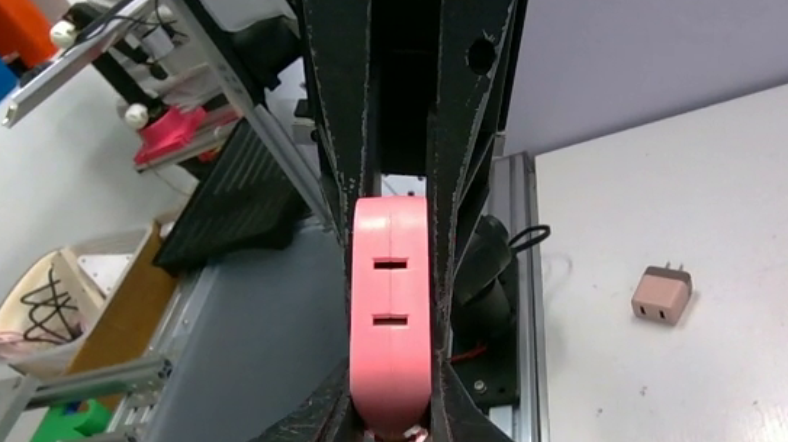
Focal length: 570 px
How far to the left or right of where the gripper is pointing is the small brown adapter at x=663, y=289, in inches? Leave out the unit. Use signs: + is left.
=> -9.1
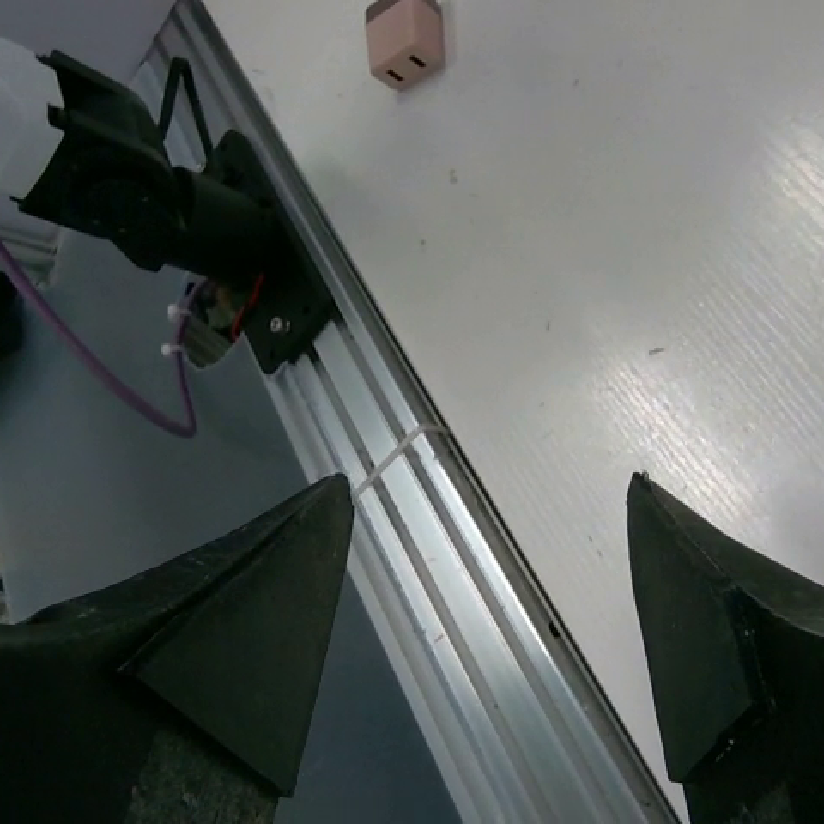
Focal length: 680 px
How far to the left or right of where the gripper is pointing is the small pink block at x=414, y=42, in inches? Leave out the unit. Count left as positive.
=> +2.0
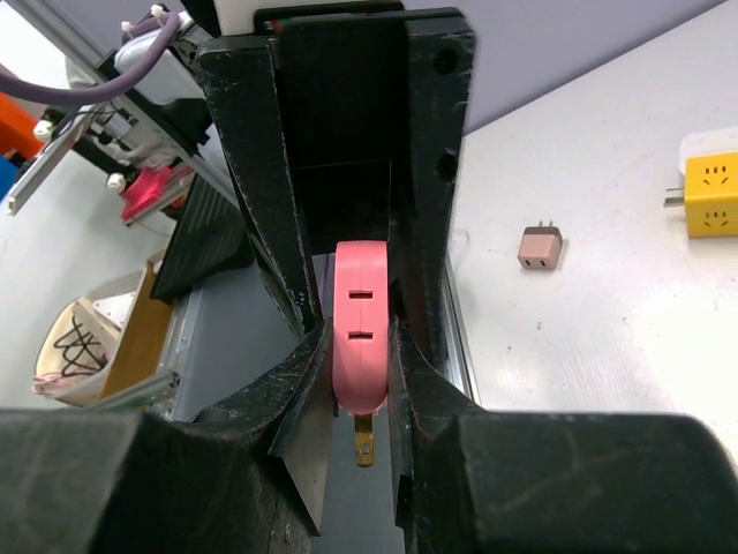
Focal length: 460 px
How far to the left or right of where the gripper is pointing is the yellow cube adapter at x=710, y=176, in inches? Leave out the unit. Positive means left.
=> -12.5
